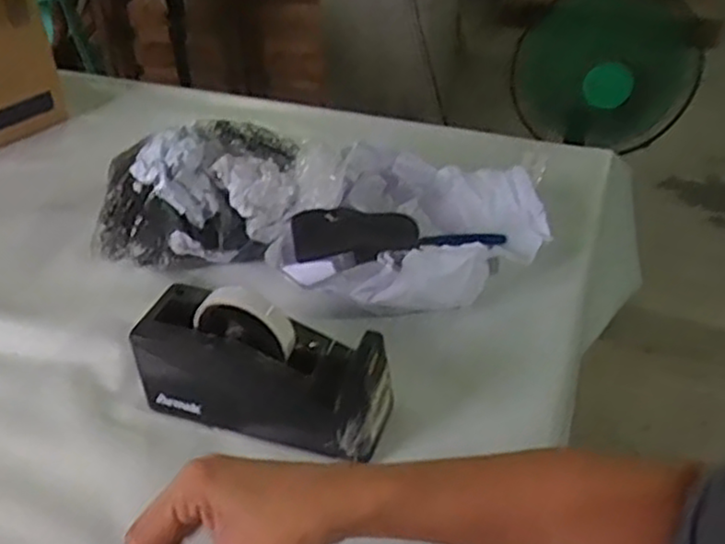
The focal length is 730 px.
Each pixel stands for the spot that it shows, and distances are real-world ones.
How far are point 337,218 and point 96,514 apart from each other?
336 millimetres

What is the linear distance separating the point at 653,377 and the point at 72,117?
1.38 m

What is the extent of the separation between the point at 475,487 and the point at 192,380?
0.951 feet

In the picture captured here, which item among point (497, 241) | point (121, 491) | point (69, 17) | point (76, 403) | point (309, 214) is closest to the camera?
point (121, 491)

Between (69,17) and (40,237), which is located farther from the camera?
(69,17)

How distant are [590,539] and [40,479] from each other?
1.385 feet

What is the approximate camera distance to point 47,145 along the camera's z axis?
102.4cm

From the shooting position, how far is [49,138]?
1.03 meters

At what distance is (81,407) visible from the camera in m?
0.63

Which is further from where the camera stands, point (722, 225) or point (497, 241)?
point (722, 225)

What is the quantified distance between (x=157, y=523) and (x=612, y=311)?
29.70 inches

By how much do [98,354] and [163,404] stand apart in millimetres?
114

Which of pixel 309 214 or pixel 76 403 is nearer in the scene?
pixel 76 403

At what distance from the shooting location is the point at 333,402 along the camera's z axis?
554mm

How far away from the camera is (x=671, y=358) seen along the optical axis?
1787mm

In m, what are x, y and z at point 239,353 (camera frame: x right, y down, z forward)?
(-0.096, 0.063, 0.563)

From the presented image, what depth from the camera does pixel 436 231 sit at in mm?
831

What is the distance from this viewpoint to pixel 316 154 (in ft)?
2.38

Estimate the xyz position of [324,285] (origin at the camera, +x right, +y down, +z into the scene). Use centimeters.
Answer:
(-3.5, 1.3, 66.7)

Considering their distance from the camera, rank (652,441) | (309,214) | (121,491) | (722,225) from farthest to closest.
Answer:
(722,225)
(652,441)
(309,214)
(121,491)

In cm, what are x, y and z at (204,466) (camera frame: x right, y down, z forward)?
(-7.7, 9.5, 35.1)

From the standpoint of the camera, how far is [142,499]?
552mm

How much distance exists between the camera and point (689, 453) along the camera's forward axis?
1550 mm
